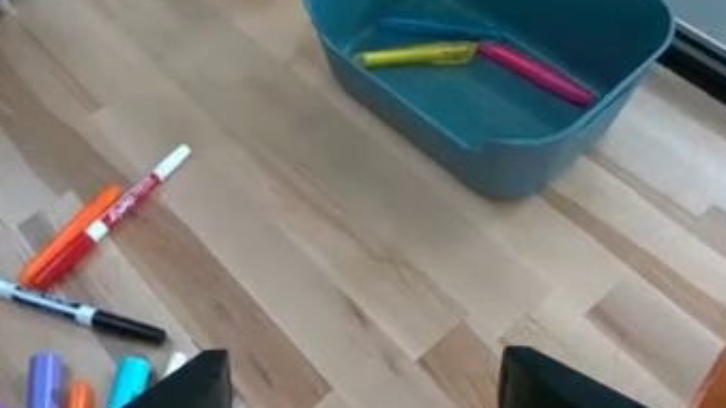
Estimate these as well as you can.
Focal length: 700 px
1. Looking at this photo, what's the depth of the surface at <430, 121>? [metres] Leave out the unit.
0.422
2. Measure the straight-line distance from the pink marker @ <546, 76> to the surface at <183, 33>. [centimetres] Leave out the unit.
27.7
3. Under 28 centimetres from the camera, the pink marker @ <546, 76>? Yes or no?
No
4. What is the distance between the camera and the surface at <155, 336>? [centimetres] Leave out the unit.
40.2
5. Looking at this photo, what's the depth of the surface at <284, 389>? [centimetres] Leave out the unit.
38.8
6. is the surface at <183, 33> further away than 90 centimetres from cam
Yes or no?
No
